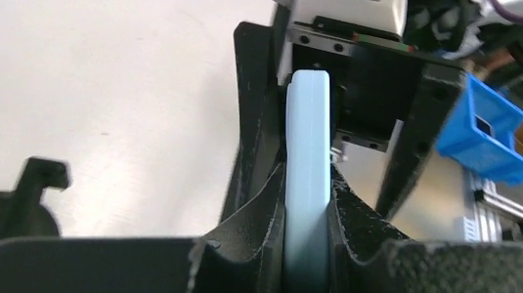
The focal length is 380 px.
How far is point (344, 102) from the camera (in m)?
0.245
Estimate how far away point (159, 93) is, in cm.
52.6
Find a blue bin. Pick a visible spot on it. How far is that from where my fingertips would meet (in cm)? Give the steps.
Where the fingertips would meet: pixel (308, 170), depth ≈ 14.9 cm
Blue bin: pixel (476, 137), depth ≈ 75.6 cm
Forward = object depth − fingertip depth = 75.6 − 14.9 = 60.7 cm
Right of the fingertips ≈ 32.6 cm
Down from the fingertips ≈ 0.4 cm
Straight-line distance = √(forward² + right² + down²) = √(60.7² + 32.6² + 0.4²) = 68.9 cm
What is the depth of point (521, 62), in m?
1.919
